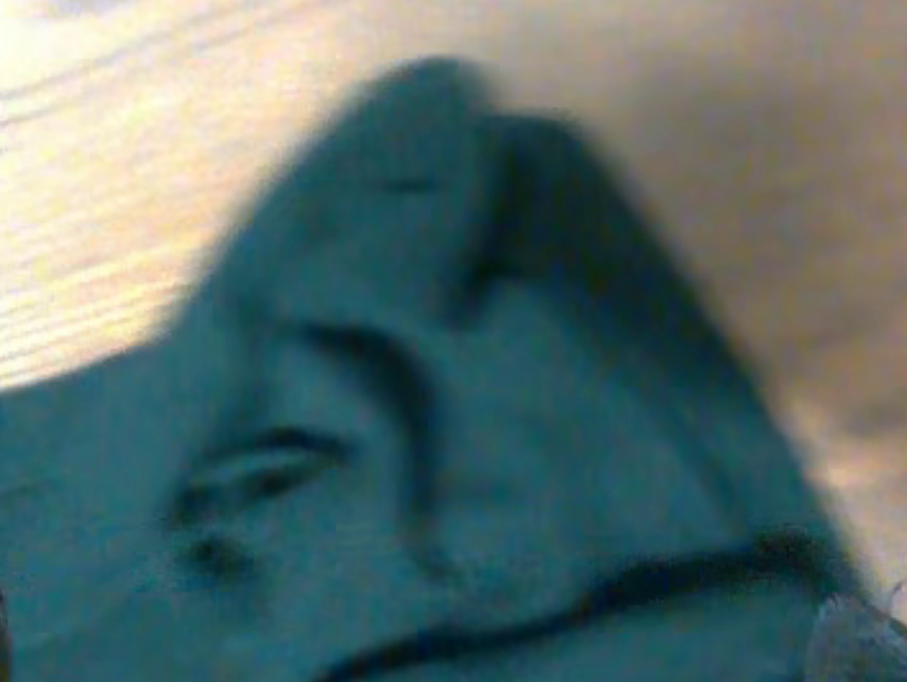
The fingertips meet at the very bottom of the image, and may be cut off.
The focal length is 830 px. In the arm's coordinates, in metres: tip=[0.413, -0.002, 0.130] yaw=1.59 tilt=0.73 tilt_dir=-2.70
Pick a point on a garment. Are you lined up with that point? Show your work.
Garment: at (403, 539)
Where the gripper would land if lowered straight down: (591, 595)
Gap right in the picture: about -0.053 m
Gap up in the picture: about 0.014 m
Picture right, in the arm's axes = (cos(yaw), sin(yaw)) = (cos(1.59), sin(1.59)) = (-0.019, 1.000)
Picture up, in the arm's axes = (-sin(yaw), cos(yaw)) = (-1.000, -0.019)
Move = gap right * picture right + gap up * picture up = -0.053 * (-0.019, 1.000) + 0.014 * (-1.000, -0.019) = (-0.013, -0.053) m
New position = tip + move = (0.413, -0.002) + (-0.013, -0.053) = (0.400, -0.055) m
Distance to move = sqrt((-0.013)^2 + (-0.053)^2) = 0.055 m
Lined up (within 0.02 m)? 0.055 >= 0.02, so no
